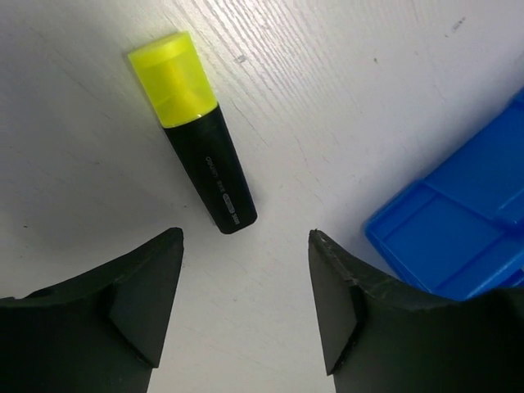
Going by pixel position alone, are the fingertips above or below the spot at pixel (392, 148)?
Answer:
below
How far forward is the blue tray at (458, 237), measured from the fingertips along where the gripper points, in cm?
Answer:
2.1 cm
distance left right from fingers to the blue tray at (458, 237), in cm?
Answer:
right: 12.5 cm
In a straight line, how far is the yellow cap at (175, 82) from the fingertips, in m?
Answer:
0.073 m
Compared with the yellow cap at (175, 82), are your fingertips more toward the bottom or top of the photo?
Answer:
bottom
